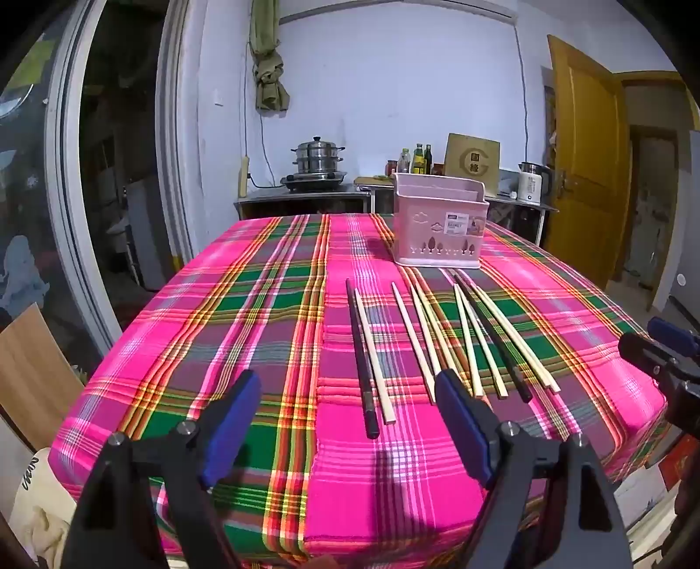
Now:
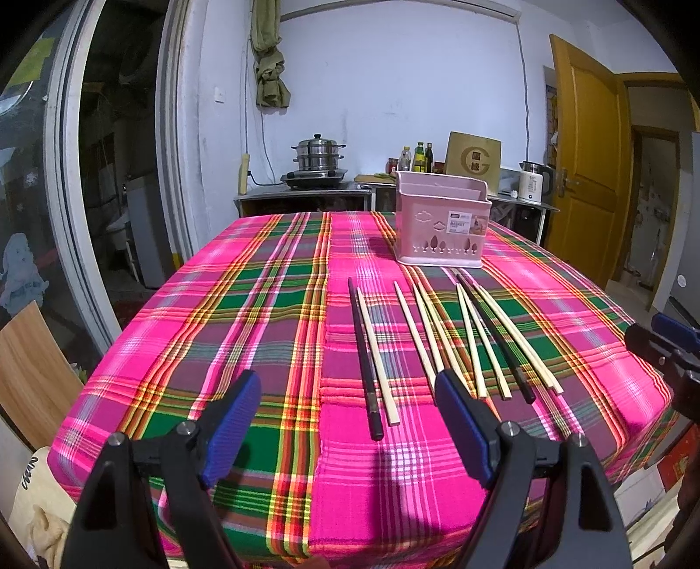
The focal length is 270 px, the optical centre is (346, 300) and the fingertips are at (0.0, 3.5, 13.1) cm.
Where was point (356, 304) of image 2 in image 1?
[353, 305]
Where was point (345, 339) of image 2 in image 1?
[342, 339]
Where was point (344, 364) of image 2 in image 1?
[341, 364]
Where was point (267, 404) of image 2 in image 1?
[264, 403]
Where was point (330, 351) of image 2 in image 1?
[327, 351]
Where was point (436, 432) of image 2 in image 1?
[431, 431]
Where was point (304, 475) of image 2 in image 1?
[301, 472]
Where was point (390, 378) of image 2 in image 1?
[386, 377]
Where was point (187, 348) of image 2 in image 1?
[187, 348]
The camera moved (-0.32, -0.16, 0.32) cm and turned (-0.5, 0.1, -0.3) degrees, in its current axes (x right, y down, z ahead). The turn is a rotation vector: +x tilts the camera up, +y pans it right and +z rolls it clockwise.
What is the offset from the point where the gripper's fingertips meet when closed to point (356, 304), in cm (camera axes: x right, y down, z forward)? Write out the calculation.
Same point in image 1: (353, 305)
Lens distortion: small
Corrected for the turn = (353, 305) rotated by (0.5, -0.1, 0.3) degrees = (353, 303)
Shift in x = 353 - 356 = -3 px, too small to triangulate
Depth by eye ≈ 30.4 cm
Right of the camera = (x - centre x) · depth / focal length = (356 - 346) · 30.4 / 270 = 1.1 cm
Down from the camera = (y - centre y) · depth / focal length = (304 - 300) · 30.4 / 270 = 0.5 cm
From the fingertips = (right, down, depth) - fingertips = (1.1, 0.5, 30.4) - (0.0, 3.5, 13.1) = (1.1, -3.0, 17.3) cm
Between the fingers? no
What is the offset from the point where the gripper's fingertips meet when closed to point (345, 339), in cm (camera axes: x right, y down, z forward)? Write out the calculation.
Same point in image 1: (342, 339)
Lens distortion: small
Corrected for the turn = (342, 339) rotated by (0.5, -0.1, 0.3) degrees = (341, 337)
Shift in x = 341 - 345 = -4 px, too small to triangulate
Depth by eye ≈ 25.3 cm
Right of the camera = (x - centre x) · depth / focal length = (345 - 346) · 25.3 / 270 = -0.1 cm
Down from the camera = (y - centre y) · depth / focal length = (339 - 300) · 25.3 / 270 = 3.7 cm
From the fingertips = (right, down, depth) - fingertips = (-0.1, 3.7, 25.3) - (0.0, 3.5, 13.1) = (-0.1, 0.2, 12.2) cm
Between the fingers? no
